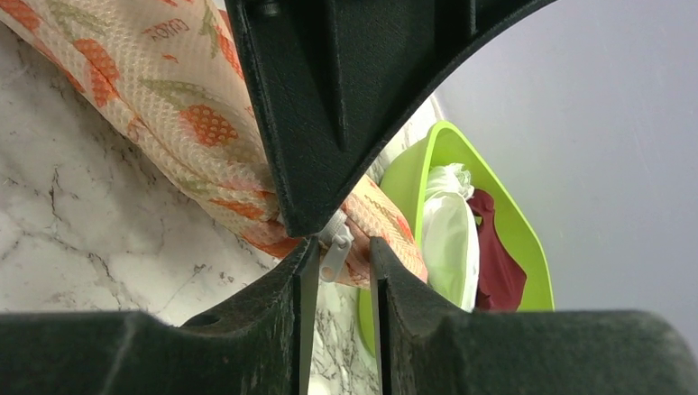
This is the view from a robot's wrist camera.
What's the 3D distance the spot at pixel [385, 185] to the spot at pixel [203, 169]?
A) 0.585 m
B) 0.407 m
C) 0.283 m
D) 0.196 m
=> C
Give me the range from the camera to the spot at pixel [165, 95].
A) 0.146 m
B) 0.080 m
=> A
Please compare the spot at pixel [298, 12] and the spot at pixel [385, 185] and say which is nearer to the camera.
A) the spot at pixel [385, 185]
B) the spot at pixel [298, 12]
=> B
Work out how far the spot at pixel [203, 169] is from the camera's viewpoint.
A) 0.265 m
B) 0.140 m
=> B
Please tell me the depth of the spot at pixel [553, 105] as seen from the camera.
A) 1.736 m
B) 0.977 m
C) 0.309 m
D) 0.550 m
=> D
